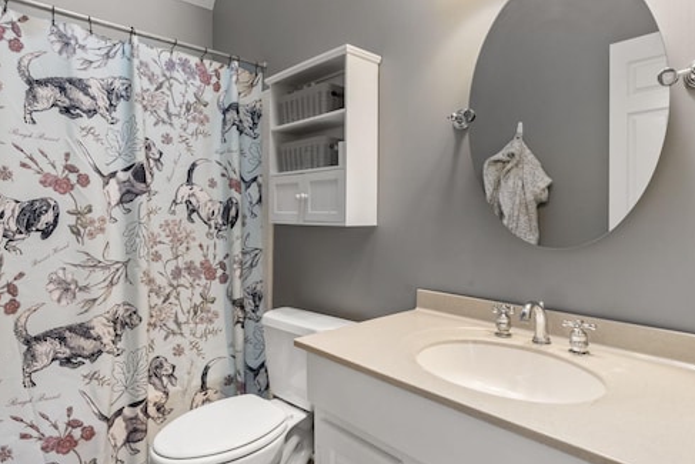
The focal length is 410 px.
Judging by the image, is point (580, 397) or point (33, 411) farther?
point (33, 411)

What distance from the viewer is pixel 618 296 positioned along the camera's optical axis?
3.51 feet

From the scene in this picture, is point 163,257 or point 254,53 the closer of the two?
point 163,257

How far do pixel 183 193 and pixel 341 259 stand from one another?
79 centimetres

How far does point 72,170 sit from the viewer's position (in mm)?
1590

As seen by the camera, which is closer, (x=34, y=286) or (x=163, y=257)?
(x=34, y=286)

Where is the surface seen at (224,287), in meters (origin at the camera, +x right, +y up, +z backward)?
(-0.61, -0.27, -2.04)

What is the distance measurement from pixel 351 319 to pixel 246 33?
168 centimetres

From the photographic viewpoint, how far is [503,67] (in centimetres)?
125

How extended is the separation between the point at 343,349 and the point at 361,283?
0.67 m

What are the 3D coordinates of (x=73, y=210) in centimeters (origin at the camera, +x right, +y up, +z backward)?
(-107, 8, -160)

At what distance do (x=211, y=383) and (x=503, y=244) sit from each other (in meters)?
1.52

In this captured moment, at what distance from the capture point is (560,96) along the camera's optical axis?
3.77ft

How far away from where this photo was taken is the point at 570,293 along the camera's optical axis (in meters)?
1.15

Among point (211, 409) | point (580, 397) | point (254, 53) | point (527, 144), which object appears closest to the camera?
point (580, 397)

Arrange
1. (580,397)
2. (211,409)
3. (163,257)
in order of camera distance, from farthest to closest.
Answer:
(163,257) → (211,409) → (580,397)

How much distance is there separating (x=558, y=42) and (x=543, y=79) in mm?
102

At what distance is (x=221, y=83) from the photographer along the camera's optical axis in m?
1.99

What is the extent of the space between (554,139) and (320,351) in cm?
86

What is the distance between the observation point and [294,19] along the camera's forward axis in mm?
1976

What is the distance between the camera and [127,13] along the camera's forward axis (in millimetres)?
2248

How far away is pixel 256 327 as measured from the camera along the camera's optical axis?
2.14m

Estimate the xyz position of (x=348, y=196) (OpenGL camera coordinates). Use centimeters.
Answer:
(0, 13, -151)
